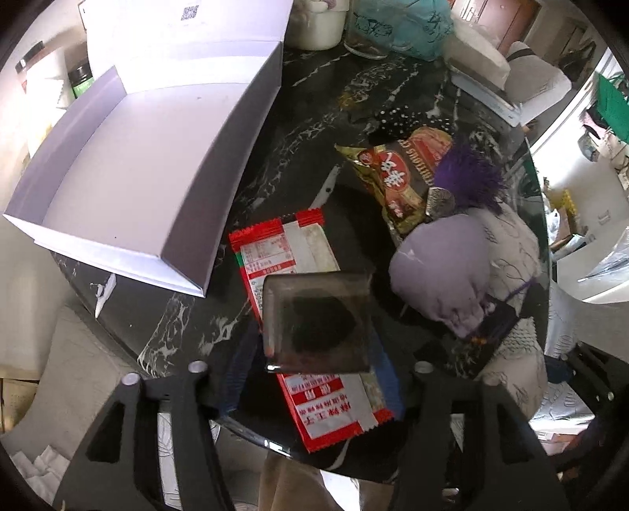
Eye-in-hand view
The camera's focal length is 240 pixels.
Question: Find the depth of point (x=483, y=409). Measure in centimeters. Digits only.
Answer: 4.8

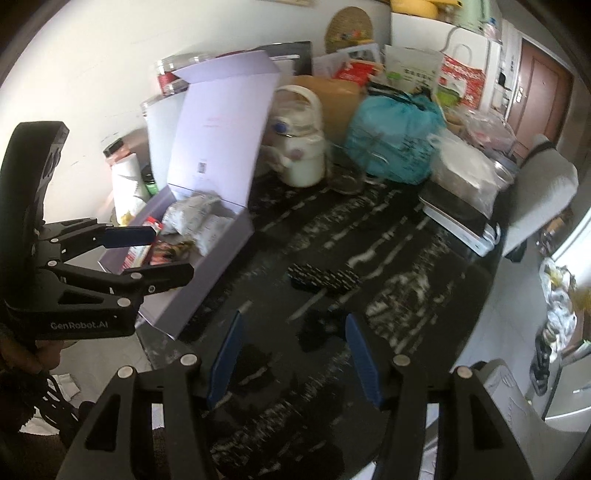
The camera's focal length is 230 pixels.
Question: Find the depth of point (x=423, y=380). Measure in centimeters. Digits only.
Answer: 6.1

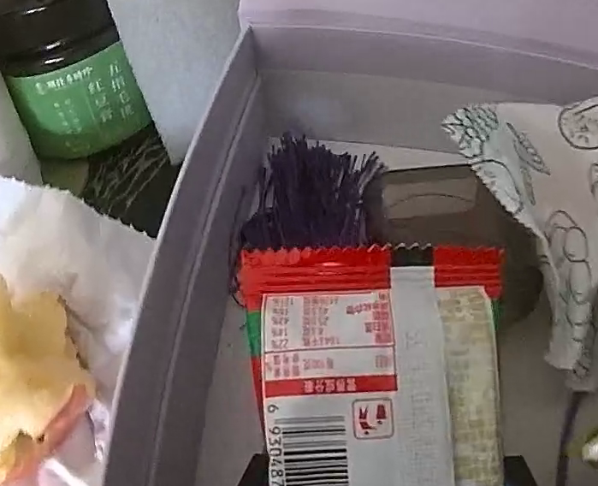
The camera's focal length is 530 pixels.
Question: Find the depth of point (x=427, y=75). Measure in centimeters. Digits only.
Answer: 17.0

